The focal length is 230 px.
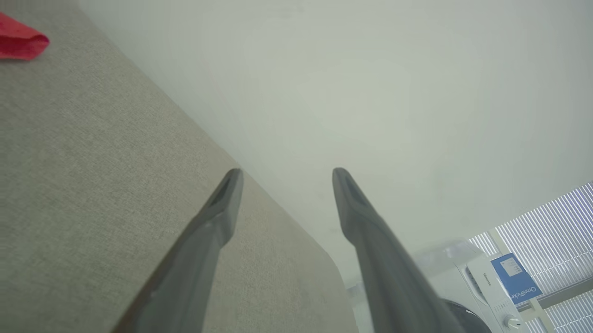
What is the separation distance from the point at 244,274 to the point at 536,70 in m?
0.985

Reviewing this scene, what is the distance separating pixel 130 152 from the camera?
244mm

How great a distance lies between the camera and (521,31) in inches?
22.73

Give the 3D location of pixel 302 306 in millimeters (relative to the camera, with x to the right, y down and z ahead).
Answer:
(13, 255, 383)

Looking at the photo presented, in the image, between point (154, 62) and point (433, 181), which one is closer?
point (154, 62)

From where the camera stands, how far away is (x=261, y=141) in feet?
2.118

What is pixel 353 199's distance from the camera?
3.33 inches

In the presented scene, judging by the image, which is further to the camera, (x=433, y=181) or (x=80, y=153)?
(x=433, y=181)

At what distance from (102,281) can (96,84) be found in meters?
0.218

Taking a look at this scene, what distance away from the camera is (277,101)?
0.590 m

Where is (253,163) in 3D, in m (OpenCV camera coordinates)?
(-0.125, 0.016, 0.684)

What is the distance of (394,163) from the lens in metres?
0.776

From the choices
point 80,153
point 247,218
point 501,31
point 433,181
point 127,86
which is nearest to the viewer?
point 80,153

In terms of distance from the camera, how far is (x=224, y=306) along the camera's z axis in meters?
0.245

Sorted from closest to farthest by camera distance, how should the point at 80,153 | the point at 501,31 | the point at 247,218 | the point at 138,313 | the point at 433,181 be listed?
the point at 138,313
the point at 80,153
the point at 247,218
the point at 501,31
the point at 433,181

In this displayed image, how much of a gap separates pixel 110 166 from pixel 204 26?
0.392 m

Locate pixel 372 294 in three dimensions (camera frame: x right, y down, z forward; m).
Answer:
(0.022, 0.039, 0.063)

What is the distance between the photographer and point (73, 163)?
0.185 m

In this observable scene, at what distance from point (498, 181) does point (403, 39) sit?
791 millimetres

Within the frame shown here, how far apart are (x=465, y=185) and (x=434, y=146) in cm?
29.6

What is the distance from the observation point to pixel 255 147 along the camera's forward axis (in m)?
0.655

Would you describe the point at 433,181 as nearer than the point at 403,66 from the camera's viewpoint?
No

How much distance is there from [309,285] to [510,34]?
82.9cm
